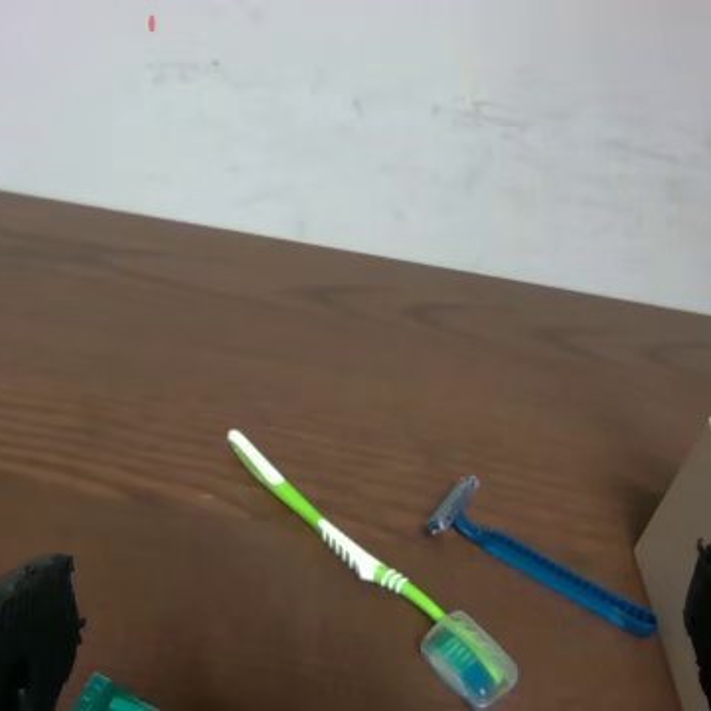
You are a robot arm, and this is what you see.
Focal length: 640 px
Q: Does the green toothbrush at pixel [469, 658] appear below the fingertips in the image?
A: Yes
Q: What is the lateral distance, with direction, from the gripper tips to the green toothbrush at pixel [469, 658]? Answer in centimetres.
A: 4.0 centimetres to the right
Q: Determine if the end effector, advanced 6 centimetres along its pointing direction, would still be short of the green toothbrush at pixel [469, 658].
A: Yes
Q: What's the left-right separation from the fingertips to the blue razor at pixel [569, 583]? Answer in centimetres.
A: 9.8 centimetres to the right
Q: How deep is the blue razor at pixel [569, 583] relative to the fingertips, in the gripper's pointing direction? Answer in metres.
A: 0.161 metres
